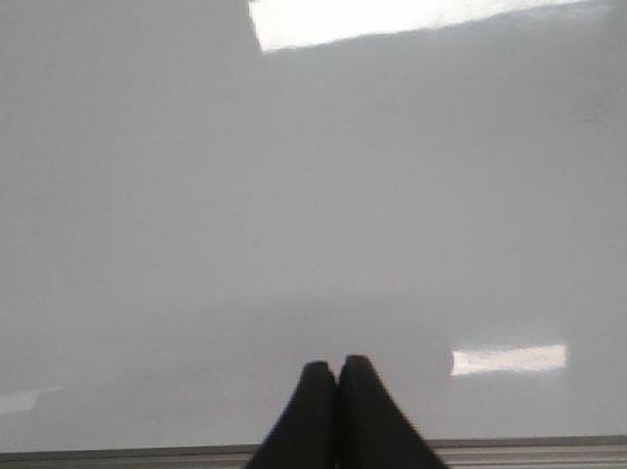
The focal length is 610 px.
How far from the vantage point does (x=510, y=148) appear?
0.215 metres

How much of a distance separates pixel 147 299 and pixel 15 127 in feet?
0.288

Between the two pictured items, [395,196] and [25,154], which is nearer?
[395,196]

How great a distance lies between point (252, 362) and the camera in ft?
0.707

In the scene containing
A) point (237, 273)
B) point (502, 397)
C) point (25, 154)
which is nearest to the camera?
point (502, 397)

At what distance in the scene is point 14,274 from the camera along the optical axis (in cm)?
23.4

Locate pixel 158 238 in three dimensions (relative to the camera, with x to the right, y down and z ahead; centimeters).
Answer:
(-5.7, 0.1, 22.9)

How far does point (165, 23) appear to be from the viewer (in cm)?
24.3

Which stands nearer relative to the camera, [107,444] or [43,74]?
[107,444]

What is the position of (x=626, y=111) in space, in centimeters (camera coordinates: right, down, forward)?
(10.8, -4.3, 21.0)

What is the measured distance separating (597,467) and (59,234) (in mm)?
202

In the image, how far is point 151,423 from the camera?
0.713 ft

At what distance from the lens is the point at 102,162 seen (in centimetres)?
23.7

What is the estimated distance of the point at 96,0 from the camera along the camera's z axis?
0.820 feet

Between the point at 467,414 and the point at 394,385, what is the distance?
0.083ft

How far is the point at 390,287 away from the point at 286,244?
40mm

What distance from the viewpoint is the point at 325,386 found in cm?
10.0

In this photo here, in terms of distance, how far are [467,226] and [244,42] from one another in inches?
4.30

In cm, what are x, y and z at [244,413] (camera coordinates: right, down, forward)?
(-2.3, 6.1, 21.3)

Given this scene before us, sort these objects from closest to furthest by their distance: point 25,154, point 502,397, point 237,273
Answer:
point 502,397 < point 237,273 < point 25,154

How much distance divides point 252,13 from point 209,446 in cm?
16.0

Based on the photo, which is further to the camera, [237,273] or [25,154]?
[25,154]

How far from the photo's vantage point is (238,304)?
0.220 m
